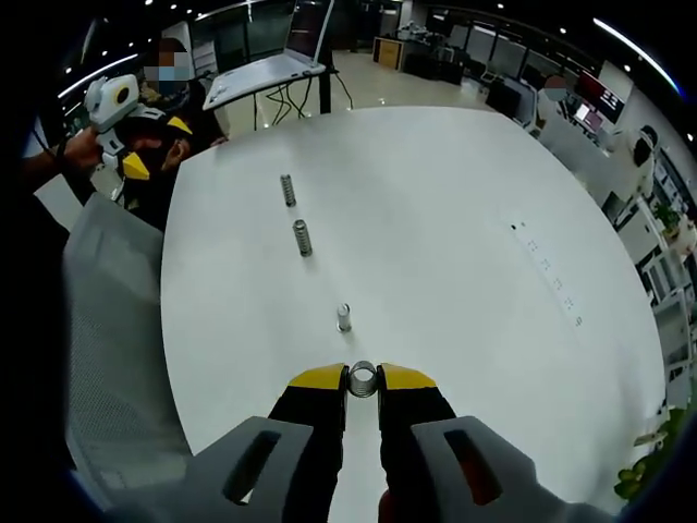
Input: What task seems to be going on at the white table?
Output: A gripper is picking up or placing small metal parts on the table.
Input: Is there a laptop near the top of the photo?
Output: Yes, there is.
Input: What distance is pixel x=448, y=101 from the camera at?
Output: Pixel x=448, y=101 sits about 2616 millimetres away.
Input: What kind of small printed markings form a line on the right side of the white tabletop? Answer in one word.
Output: Dots
